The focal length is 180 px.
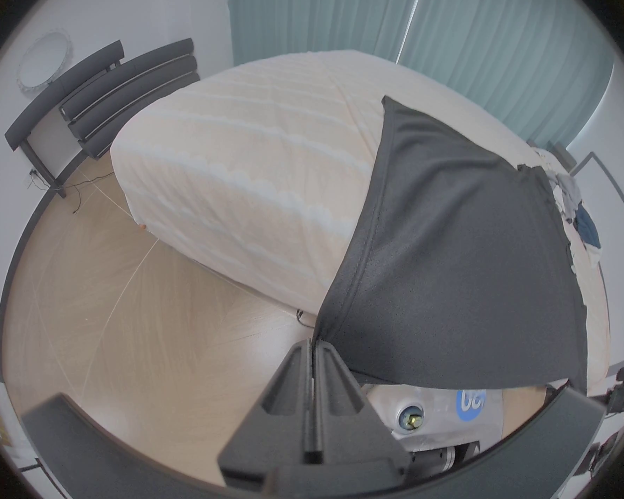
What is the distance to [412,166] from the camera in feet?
0.546

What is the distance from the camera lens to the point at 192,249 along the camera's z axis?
30.2cm

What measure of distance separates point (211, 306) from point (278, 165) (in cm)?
48.1

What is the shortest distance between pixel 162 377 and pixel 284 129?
26.72 inches

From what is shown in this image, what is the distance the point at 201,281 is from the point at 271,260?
1.385 ft

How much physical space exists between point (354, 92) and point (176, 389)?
0.860 metres

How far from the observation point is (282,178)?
16.0 cm

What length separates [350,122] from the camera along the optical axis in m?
0.216

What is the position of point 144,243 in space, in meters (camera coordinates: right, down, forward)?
(-0.613, -0.022, 0.520)

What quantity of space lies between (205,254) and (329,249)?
0.244 metres

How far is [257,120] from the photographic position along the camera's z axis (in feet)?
0.645

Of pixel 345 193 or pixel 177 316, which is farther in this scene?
pixel 177 316

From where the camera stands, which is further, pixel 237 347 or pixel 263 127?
pixel 237 347

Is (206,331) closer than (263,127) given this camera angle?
No

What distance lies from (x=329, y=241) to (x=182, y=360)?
55.7 centimetres

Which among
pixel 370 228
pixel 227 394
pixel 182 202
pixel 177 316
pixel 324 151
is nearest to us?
pixel 370 228

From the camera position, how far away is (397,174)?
16.1 centimetres

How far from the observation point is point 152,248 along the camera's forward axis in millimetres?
518

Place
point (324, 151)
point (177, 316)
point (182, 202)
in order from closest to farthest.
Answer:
point (324, 151)
point (182, 202)
point (177, 316)

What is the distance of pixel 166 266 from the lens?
1.645 ft

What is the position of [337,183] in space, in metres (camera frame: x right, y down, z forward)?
(0.024, -0.061, 0.161)

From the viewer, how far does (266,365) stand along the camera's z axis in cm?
44.0

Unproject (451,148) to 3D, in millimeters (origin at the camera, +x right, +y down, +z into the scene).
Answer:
(208, -152, 208)
